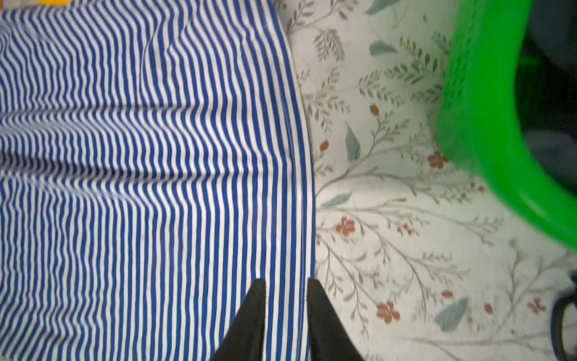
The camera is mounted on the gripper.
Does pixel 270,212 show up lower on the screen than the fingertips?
no
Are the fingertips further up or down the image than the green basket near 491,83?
down
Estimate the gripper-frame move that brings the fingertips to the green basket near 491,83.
0.080 m to the right; 0.082 m up; 0.021 m forward
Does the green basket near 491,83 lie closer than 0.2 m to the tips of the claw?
yes
